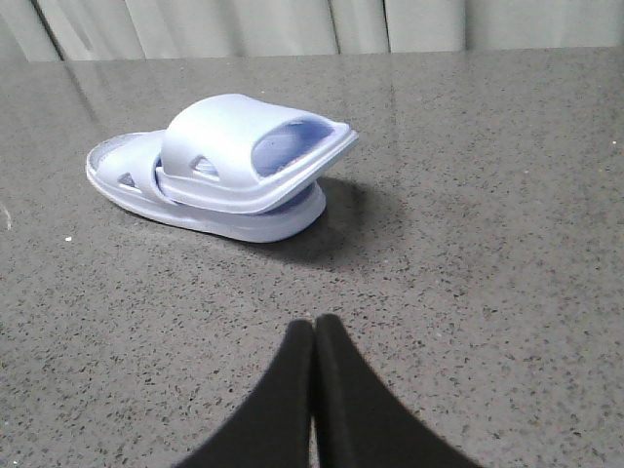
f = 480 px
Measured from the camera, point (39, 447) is 25.7 cm away.
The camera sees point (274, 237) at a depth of 34.6 cm.
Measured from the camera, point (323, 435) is 9.1 cm away.
